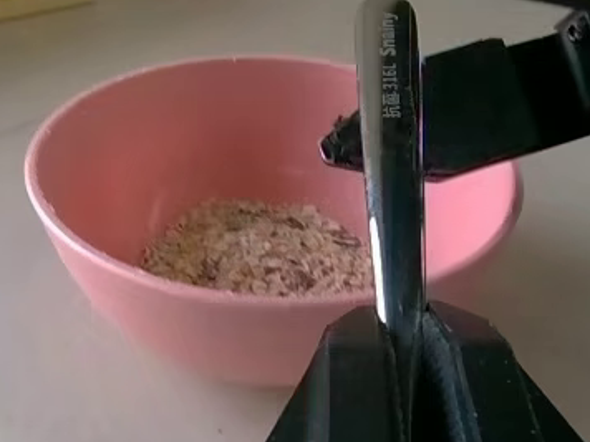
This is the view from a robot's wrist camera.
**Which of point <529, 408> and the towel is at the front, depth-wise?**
I can't tell, because I don't see any towel.

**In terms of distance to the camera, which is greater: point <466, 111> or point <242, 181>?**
Point <242, 181> is deeper.

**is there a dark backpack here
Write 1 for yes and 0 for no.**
0

